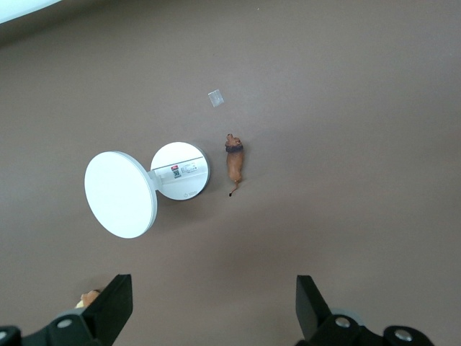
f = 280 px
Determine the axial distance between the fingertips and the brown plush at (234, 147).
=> 36.0 centimeters
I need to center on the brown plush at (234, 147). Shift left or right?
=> right
